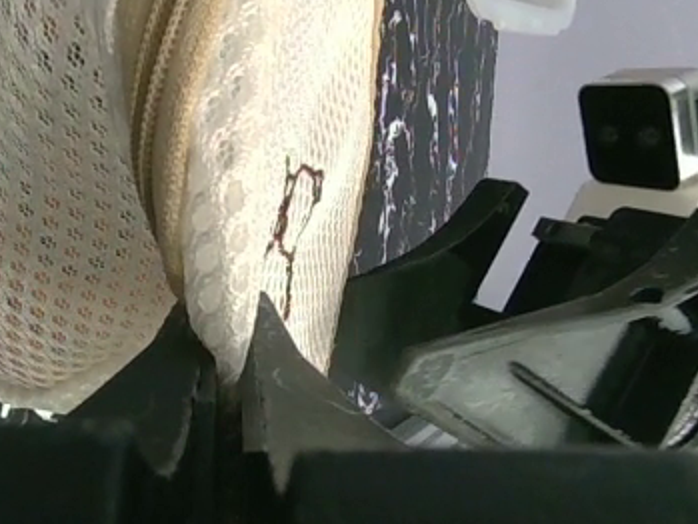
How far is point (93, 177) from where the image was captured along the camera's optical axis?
115 mm

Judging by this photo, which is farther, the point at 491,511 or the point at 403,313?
the point at 403,313

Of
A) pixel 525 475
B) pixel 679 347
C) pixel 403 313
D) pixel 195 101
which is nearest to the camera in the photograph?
pixel 525 475

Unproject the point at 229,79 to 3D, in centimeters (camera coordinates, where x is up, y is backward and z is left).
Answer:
(2.3, -9.4, 1.5)

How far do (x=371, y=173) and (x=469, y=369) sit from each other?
0.338 m

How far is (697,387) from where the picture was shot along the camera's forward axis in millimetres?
234

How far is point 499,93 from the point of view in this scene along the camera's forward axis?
2.661ft

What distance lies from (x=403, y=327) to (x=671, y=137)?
0.380 ft

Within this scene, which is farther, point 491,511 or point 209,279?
point 209,279

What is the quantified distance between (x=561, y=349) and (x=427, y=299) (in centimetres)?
7.5

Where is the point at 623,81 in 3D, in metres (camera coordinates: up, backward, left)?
(0.068, -0.303, -0.102)

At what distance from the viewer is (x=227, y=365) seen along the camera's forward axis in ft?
0.332

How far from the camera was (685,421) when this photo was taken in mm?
237

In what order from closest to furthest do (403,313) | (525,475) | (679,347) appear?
1. (525,475)
2. (679,347)
3. (403,313)

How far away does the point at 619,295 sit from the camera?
0.236m

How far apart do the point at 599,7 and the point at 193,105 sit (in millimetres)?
775

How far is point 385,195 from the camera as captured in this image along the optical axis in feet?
1.849

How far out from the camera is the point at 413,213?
0.620m

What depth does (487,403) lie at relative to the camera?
0.214 m

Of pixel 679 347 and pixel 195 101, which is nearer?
pixel 195 101

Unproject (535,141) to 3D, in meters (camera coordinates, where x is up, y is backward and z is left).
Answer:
(0.124, -0.817, -0.187)

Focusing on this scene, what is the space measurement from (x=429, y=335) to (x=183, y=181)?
210mm

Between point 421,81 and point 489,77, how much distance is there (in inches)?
7.58
